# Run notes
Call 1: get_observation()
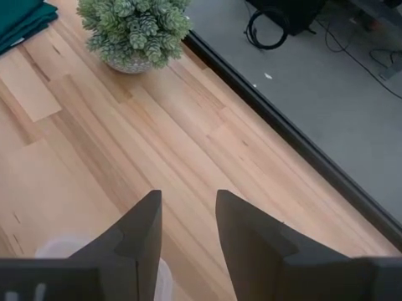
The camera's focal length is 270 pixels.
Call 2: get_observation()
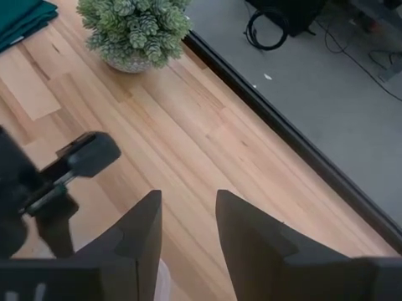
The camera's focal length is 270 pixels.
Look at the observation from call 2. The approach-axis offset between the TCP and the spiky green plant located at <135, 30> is 257 millimetres.
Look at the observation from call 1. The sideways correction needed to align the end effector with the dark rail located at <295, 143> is 190 millimetres right.
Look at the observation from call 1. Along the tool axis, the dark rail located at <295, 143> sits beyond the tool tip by 310 millimetres.
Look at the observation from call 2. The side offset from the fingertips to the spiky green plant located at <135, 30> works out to 48 millimetres left.
